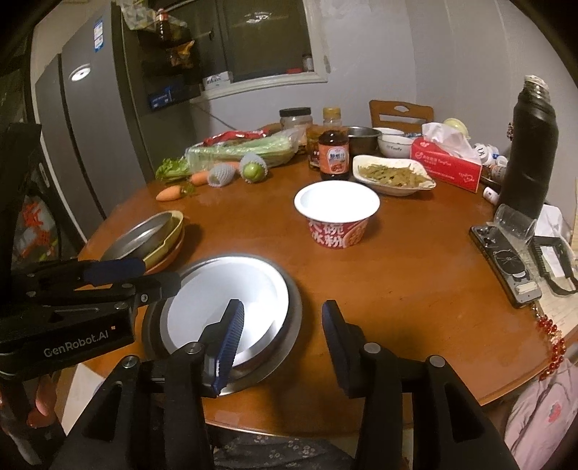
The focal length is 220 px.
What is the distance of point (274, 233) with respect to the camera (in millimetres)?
323

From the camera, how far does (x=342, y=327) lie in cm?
9.3

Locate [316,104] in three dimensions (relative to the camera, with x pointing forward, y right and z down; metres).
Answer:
(1.215, 0.204, -0.920)

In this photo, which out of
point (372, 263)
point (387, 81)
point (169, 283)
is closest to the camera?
point (169, 283)

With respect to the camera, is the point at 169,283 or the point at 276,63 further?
the point at 276,63

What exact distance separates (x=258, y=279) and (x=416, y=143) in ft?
1.550

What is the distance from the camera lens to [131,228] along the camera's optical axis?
1.338 feet

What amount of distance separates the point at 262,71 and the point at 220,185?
1.178m

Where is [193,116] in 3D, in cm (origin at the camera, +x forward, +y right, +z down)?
(126.2, -63.6, -90.7)

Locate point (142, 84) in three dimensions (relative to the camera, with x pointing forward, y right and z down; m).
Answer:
(0.707, -0.708, -0.806)

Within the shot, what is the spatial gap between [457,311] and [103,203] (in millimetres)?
1537

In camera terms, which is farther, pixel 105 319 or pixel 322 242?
pixel 322 242

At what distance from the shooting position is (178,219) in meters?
0.298

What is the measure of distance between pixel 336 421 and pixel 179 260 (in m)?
0.282

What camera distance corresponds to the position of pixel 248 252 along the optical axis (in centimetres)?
29.6

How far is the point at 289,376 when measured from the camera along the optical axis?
16.6cm

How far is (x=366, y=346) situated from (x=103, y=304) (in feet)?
0.372

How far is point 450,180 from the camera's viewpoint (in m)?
0.384

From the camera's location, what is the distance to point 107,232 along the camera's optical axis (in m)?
0.416

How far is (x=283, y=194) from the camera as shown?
416mm

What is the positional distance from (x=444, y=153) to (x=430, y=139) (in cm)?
5.5

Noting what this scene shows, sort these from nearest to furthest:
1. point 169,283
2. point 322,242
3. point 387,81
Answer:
1. point 169,283
2. point 322,242
3. point 387,81

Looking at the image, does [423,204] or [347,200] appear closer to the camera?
[347,200]
